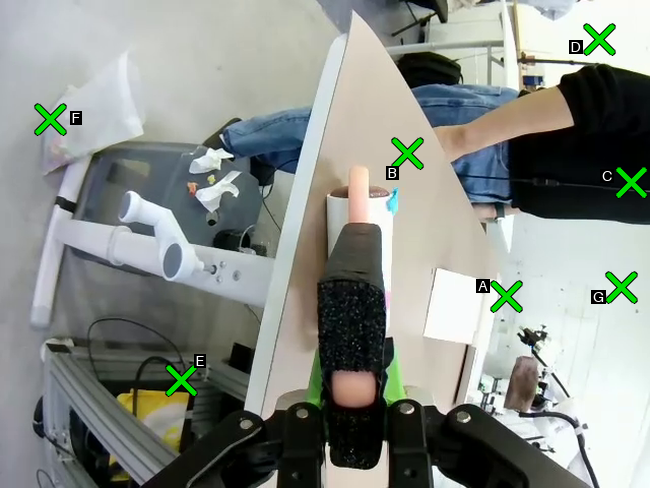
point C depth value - 22 in.
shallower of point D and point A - Point D.
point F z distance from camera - 27 in.
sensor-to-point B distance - 15 in.
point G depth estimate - 113 in.
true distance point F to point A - 159 in.
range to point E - 37 in.
